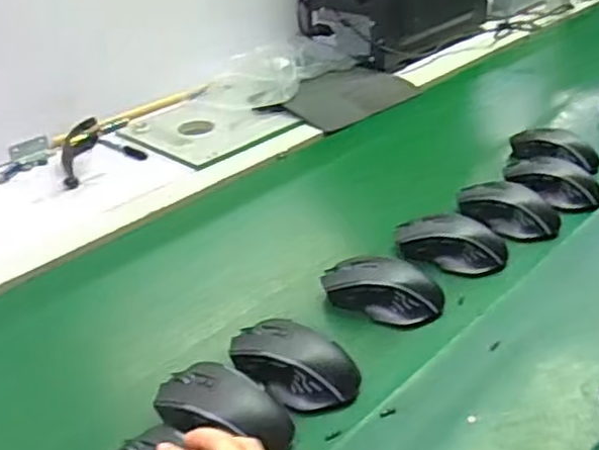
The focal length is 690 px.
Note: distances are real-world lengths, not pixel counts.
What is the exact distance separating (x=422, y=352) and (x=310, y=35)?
31.56 inches

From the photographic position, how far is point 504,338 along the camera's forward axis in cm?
61.9

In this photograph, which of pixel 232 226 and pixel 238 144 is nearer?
pixel 232 226

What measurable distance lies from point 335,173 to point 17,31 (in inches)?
19.45

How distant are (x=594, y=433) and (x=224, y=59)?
868 mm

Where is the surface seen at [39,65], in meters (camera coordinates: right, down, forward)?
(-0.380, -0.233, 0.989)

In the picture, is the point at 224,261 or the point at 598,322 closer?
the point at 598,322

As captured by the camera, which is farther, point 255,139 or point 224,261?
point 255,139

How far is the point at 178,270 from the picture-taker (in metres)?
0.79

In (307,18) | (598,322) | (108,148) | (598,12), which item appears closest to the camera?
(598,322)

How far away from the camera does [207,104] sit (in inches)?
43.85

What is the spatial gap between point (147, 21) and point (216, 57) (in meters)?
0.14

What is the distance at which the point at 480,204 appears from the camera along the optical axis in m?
0.79

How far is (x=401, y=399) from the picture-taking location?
56.1cm

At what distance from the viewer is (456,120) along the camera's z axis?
1160 millimetres

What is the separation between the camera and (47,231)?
82.5cm

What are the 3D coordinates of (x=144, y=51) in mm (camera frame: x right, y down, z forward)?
(-249, -280, 1093)

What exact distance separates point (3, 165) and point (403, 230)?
0.59 meters

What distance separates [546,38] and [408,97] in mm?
424

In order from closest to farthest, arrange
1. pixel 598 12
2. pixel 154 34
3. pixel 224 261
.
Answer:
pixel 224 261 → pixel 154 34 → pixel 598 12

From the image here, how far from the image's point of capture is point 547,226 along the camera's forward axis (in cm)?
76.1

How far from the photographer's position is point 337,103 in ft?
3.62

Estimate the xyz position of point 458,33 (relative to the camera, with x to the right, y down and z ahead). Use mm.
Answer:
(317, -381, 1375)
